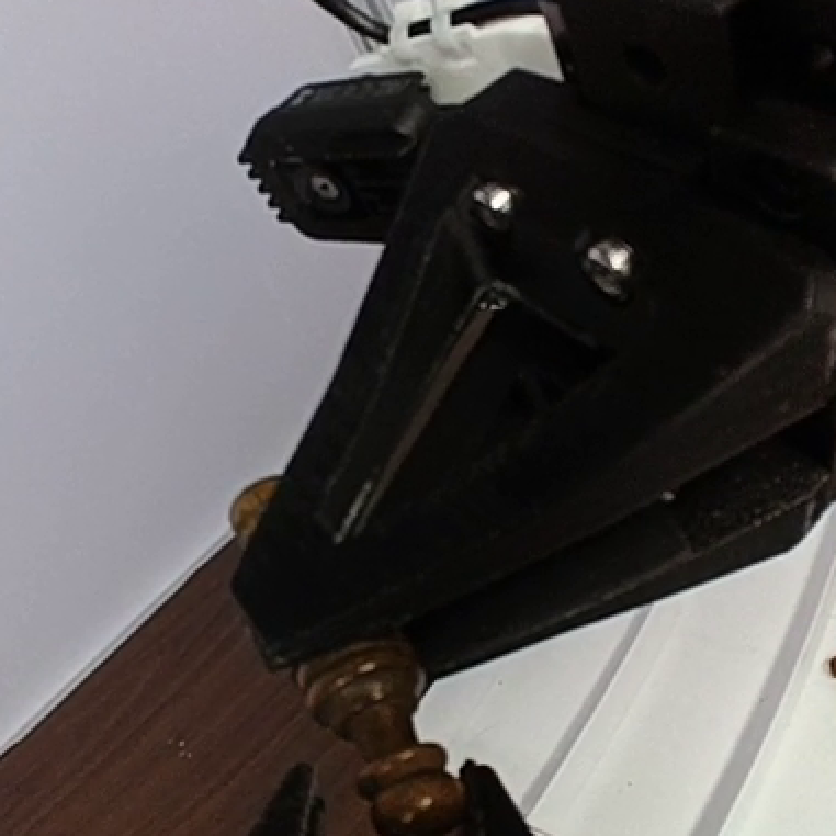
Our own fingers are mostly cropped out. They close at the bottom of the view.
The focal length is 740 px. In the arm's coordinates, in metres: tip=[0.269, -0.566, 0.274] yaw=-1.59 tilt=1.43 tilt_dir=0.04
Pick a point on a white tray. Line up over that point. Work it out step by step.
White tray: pixel (679, 749)
Spot straight below the gripper: (391, 798)
Error right in the image ≈ 0.043 m
Error up in the image ≈ 0.125 m
Image right, in the arm's axes = (cos(yaw), sin(yaw)) = (cos(-1.59), sin(-1.59)) = (-0.019, -1.000)
Image up, in the arm's axes = (-sin(yaw), cos(yaw)) = (1.000, -0.019)
Move = error right × image right + error up × image up = 0.043 × (-0.019, -1.000) + 0.125 × (1.000, -0.019) = (0.124, -0.045) m
Target = tip + move = (0.269, -0.566) + (0.124, -0.045) = (0.393, -0.611) m
Distance to move = √(0.124² + (-0.045)²) = 0.132 m
Lined up to begin with (within 0.02 m)? 0.132 ≥ 0.02, so no
